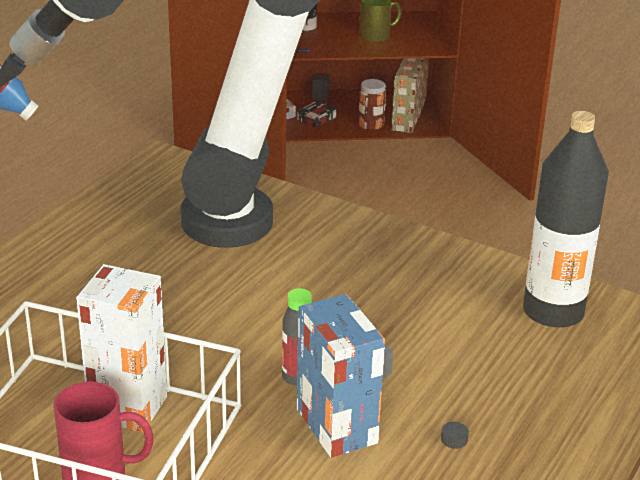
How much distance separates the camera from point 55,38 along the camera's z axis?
185.2cm

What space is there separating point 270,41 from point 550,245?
47.7cm

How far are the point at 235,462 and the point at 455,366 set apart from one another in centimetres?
34.4

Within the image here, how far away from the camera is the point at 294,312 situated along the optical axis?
1605 mm

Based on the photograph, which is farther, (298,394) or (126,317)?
(298,394)

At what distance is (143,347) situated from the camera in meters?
1.52

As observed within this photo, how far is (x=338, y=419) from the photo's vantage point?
4.974 feet

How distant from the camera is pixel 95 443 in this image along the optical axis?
1438 millimetres

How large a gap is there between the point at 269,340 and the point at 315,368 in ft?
0.74

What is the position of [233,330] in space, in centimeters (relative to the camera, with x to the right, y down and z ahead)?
(-12.0, 12.6, 175.7)

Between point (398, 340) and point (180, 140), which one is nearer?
point (398, 340)

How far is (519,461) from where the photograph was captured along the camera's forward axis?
1549mm

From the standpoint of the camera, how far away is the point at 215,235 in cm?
191.4

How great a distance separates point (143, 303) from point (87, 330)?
0.08 meters

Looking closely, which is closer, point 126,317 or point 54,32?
point 126,317

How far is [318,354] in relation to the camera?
150.6 centimetres

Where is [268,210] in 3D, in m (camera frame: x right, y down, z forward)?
(-0.080, -0.046, 1.957)
